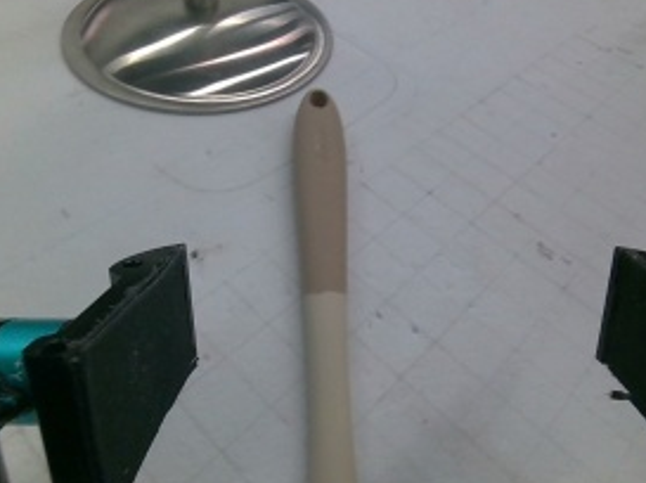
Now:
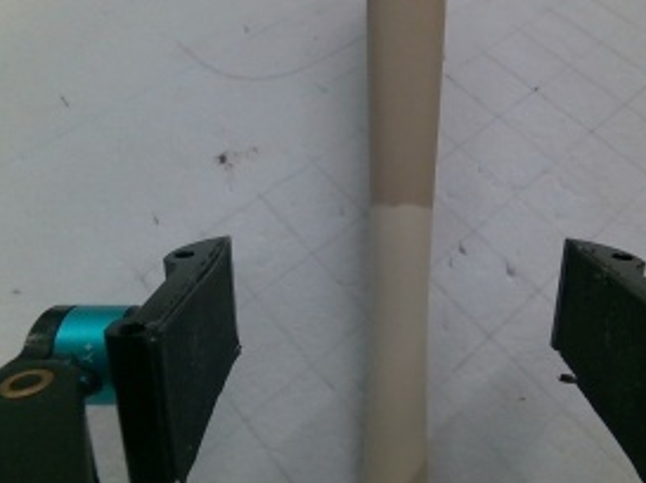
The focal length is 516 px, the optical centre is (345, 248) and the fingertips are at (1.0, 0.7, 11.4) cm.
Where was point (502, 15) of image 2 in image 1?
[404, 136]
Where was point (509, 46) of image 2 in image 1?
[409, 159]
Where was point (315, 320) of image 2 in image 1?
[270, 374]
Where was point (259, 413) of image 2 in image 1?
[233, 445]
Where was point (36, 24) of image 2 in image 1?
[38, 152]
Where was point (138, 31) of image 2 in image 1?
[122, 156]
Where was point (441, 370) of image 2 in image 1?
[364, 403]
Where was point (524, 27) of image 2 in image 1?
[419, 144]
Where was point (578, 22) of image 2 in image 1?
[460, 140]
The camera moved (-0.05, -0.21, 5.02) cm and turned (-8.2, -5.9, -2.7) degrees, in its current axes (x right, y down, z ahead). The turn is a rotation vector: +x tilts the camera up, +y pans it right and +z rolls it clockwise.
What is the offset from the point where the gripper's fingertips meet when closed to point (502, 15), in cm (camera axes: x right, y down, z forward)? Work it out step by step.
Same point in image 1: (404, 136)
Lens distortion: small
With the camera's turn undone = (404, 136) rotated by (8.2, 5.9, 2.7) degrees = (470, 57)
Parallax in y = 57 − 15 = 42 px
Pixels from centre = 57 − 248 = -191 px
Depth = (focal length × move down − pixels from centre × move ahead) ÷ parallax = (516 × (-0.21) − (-191) × 5.02) ÷ 42 = (-108.36 − (-958.82)) ÷ 42 = 850.46 ÷ 42 = 20.2 cm
Right of the camera = (x − centre x) × depth ÷ focal length = (502 − 345) × 20.2 ÷ 516 = 6.1 cm
Down from the camera = (y − centre y) × depth ÷ focal length = (15 − 248) × 20.2 ÷ 516 = -9.1 cm
From the fingertips = (right, down, depth) − fingertips = (6.1, -9.1, 20.2) − (1.0, 0.7, 11.4) = (5.1, -9.8, 8.8) cm
Between the fingers? no
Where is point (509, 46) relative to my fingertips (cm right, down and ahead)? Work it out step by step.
Same point in image 1: (409, 159)
Lens distortion: small
With the camera's turn undone = (409, 159) rotated by (8.2, 5.9, 2.7) degrees = (473, 83)
Parallax in y = 83 − 46 = 37 px
Pixels from centre = 83 − 248 = -165 px
Depth = (focal length × move down − pixels from centre × move ahead) ÷ parallax = (516 × (-0.21) − (-165) × 5.02) ÷ 37 = (-108.36 − (-828.3)) ÷ 37 = 719.94 ÷ 37 = 19.5 cm
Right of the camera = (x − centre x) × depth ÷ focal length = (509 − 345) × 19.5 ÷ 516 = 6.2 cm
Down from the camera = (y − centre y) × depth ÷ focal length = (46 − 248) × 19.5 ÷ 516 = -7.6 cm
From the fingertips = (right, down, depth) − fingertips = (6.2, -7.6, 19.5) − (1.0, 0.7, 11.4) = (5.2, -8.3, 8.1) cm
Between the fingers? no
